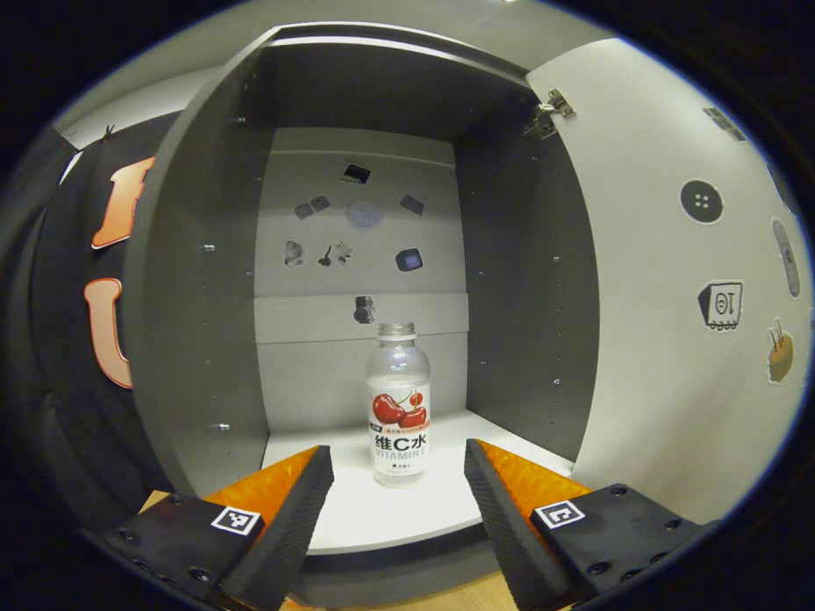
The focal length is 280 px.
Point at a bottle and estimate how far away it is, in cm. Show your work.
Position in the image: (399, 415)
Opposite edges: (368, 405), (429, 404)
Apparent size = √((429 − 368)² + (405 − 404)²) = 61 px
Real size ≈ 5.8 cm
Distance from the camera = focal length × real size / apparent size = 280 × 5.8 / 61 = 26.6 cm
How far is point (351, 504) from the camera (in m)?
0.228
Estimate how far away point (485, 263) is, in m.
0.434
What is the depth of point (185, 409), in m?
0.135
